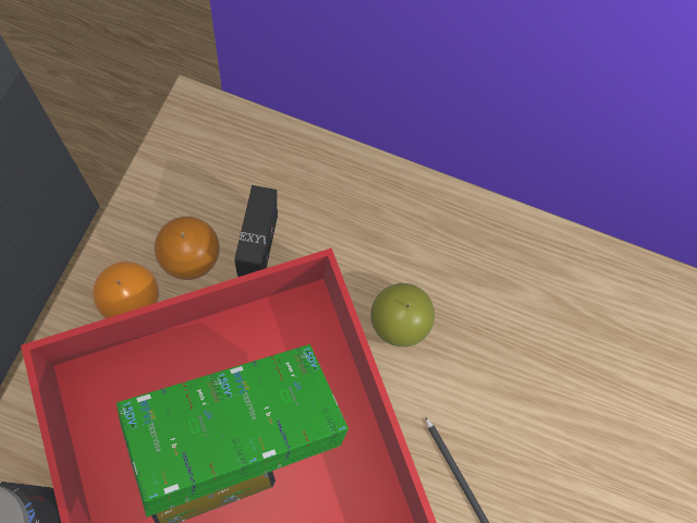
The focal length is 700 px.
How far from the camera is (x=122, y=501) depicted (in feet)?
2.19

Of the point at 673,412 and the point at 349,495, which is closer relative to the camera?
the point at 349,495

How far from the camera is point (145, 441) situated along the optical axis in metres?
0.57

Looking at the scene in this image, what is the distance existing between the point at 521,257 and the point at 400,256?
5.43 inches

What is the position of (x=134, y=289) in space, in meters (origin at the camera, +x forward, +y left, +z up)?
(0.684, 0.208, -0.027)

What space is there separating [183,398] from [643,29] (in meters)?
0.55

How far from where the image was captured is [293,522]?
676 millimetres

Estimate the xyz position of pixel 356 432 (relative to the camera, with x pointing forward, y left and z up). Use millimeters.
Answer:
(710, -8, -172)

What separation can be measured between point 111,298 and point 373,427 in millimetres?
288

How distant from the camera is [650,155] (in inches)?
33.04

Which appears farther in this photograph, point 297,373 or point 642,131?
point 642,131

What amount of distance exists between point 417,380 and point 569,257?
229 mm

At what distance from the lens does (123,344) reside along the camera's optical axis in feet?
2.36

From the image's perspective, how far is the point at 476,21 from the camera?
0.74 metres

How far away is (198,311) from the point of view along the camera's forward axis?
71.0 cm

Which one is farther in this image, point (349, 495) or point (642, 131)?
point (642, 131)

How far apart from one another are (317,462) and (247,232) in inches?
9.35

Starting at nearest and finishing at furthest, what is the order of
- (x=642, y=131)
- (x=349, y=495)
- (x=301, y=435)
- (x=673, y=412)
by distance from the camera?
(x=301, y=435) < (x=349, y=495) < (x=673, y=412) < (x=642, y=131)

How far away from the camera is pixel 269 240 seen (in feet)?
2.41

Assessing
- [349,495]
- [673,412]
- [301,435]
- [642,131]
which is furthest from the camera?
[642,131]

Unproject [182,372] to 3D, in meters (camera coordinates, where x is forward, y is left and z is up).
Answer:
(0.714, 0.168, -0.112)

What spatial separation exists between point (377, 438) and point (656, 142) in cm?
46.7

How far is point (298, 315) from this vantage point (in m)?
0.74
